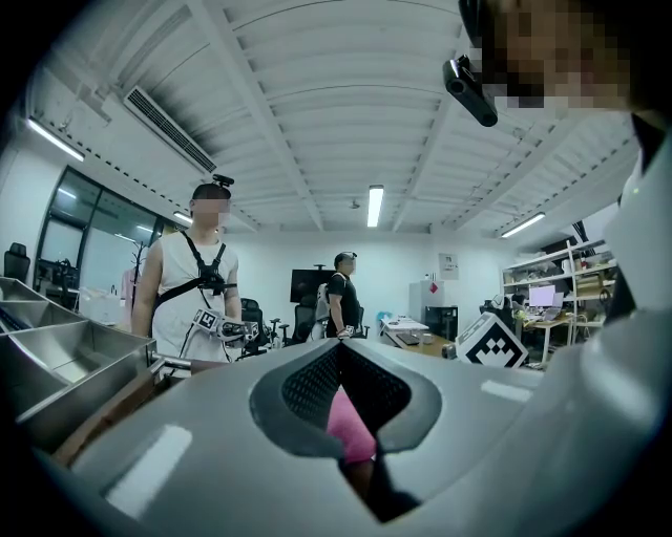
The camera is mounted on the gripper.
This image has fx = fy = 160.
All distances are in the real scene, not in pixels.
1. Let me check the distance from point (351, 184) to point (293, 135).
134.8 cm.
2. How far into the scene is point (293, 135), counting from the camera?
183.8 cm.
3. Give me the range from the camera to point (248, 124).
155.1 cm.
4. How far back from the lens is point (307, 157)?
224.1 cm.
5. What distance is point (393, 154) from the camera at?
212.7 cm.
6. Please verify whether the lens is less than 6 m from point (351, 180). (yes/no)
Yes.
